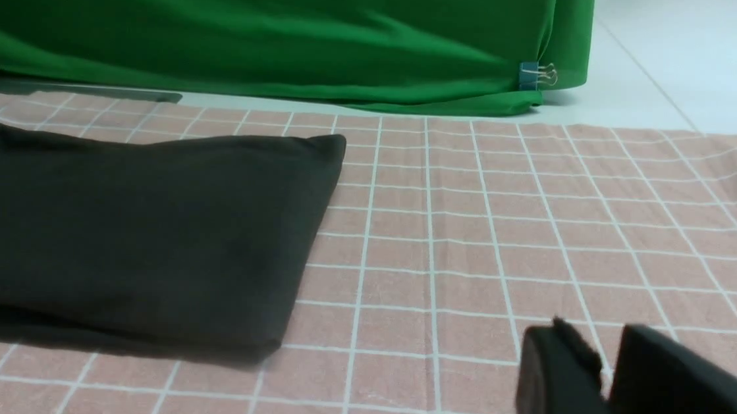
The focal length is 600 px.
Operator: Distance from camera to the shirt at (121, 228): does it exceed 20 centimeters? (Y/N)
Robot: Y
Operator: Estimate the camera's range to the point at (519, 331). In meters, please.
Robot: Close to 0.369 meters.
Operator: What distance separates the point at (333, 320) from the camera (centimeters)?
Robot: Roughly 37.2 centimeters.
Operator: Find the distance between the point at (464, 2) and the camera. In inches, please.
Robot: 25.5 inches, roughly.
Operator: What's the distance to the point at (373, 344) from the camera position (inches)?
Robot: Roughly 14.0 inches from the viewpoint.
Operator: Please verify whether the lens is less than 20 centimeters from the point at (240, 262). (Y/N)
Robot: N
